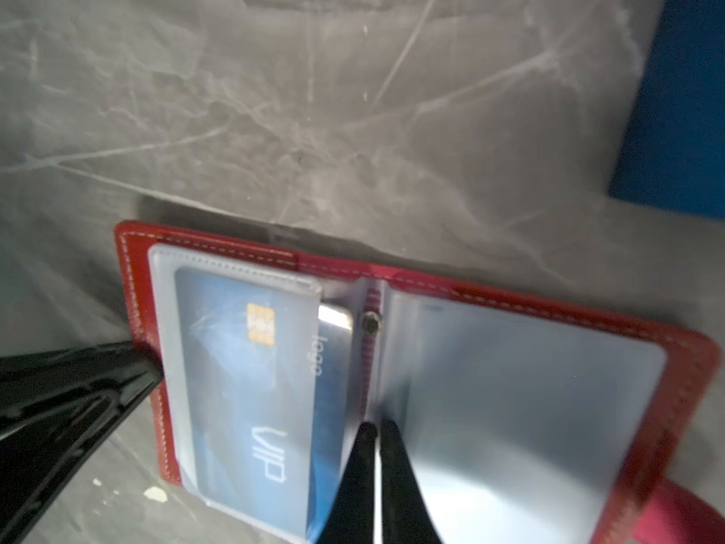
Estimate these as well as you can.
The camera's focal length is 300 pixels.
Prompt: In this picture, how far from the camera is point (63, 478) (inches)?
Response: 3.9

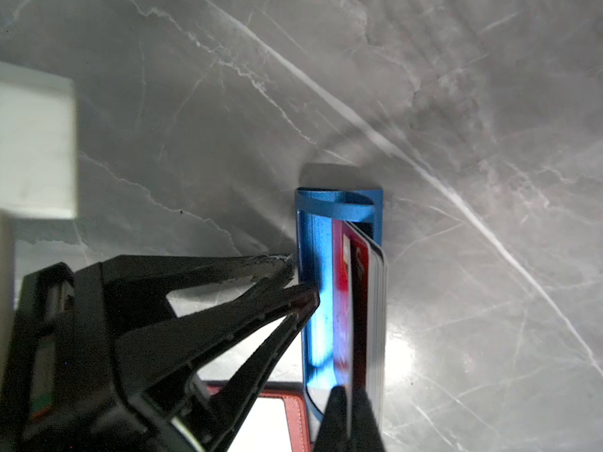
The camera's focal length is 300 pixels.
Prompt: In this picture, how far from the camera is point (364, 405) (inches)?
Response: 3.1

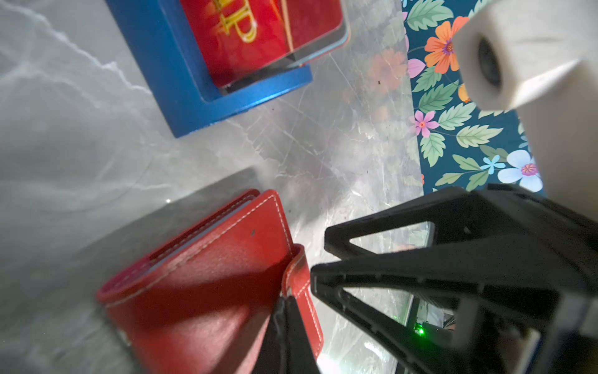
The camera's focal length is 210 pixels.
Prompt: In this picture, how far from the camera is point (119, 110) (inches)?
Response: 2.9

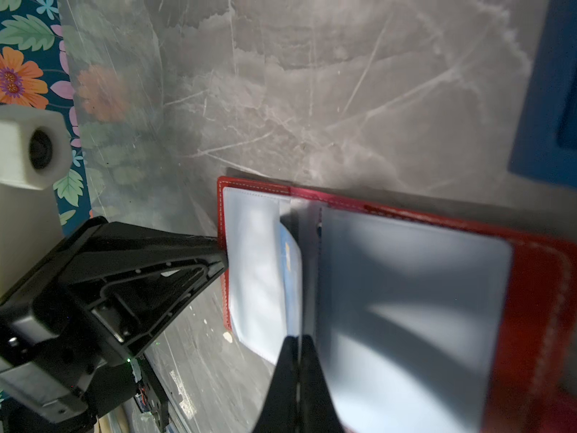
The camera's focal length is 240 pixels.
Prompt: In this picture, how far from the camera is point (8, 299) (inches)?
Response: 4.6

